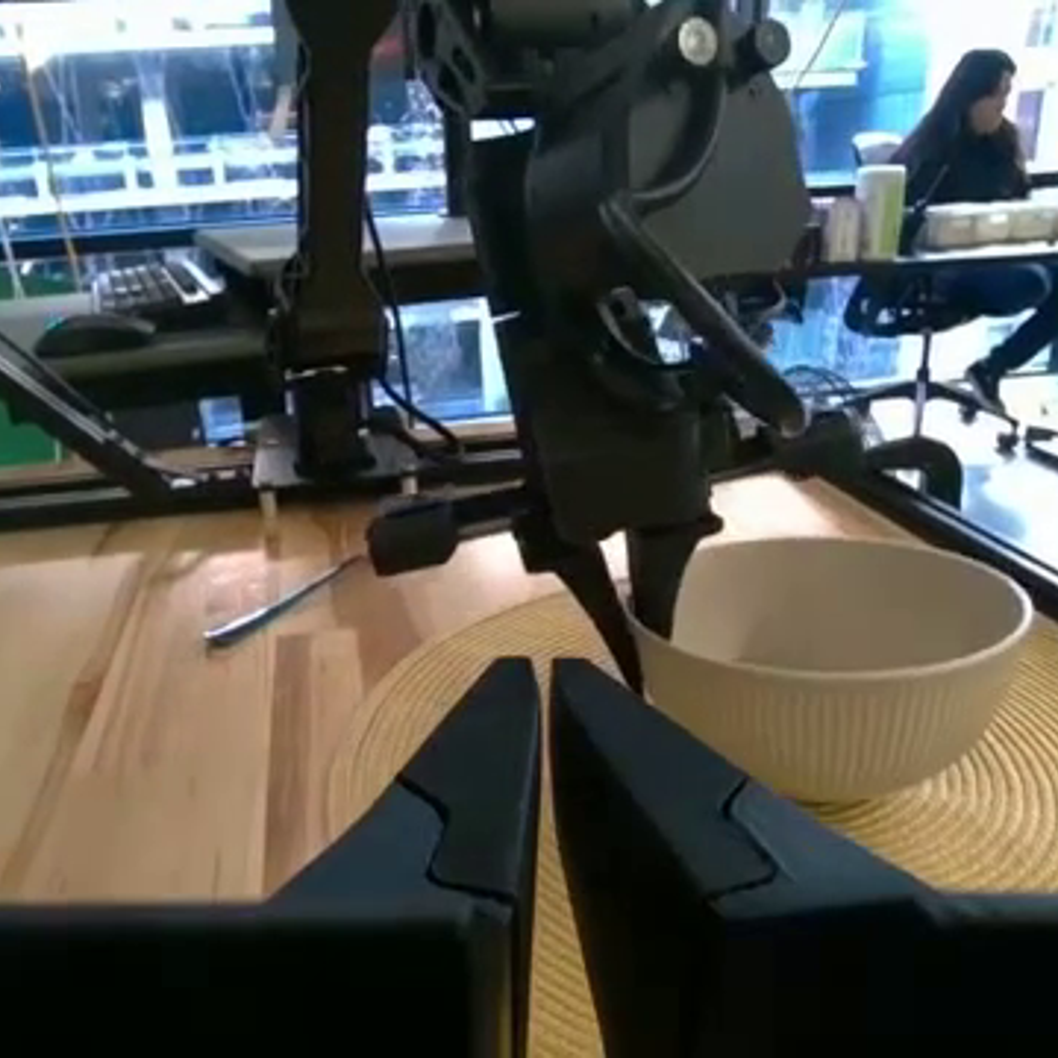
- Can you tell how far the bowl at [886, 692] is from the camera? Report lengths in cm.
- It's roughly 30.0 centimeters from the lens.
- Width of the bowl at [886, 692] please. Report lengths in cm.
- I'd estimate 12.2 centimeters.
